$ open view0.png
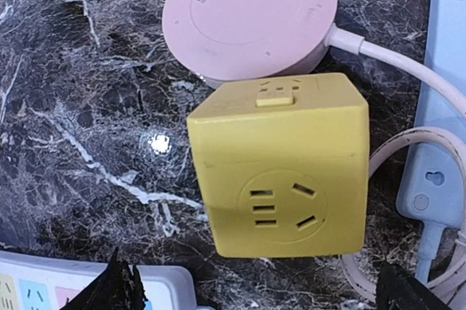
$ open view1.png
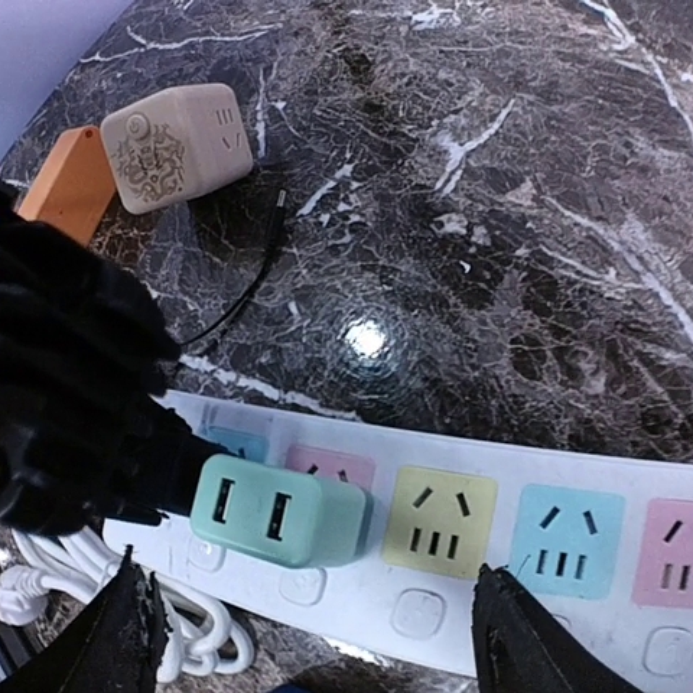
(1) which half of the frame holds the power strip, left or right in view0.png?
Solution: left
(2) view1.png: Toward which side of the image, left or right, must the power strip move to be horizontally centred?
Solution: left
